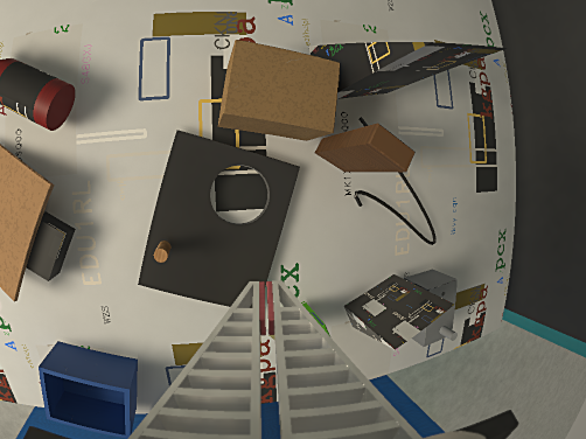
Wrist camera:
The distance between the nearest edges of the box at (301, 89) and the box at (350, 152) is 0.5in.
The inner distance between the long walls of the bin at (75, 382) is 2.3in.
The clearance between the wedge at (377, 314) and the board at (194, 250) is 3.6in.
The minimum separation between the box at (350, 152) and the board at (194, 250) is 0.8in.
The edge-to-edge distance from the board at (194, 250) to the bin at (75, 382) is 3.3in.
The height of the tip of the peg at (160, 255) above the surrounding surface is 1.2in.
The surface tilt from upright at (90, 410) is 0 deg.
